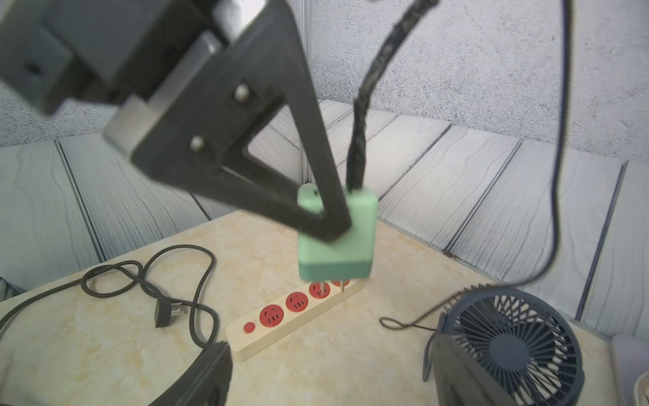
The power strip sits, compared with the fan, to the left in the photo.
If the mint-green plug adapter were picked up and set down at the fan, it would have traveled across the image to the right.
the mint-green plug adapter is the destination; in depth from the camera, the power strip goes closer
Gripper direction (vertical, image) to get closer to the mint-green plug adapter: up.
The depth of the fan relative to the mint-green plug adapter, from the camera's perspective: farther.
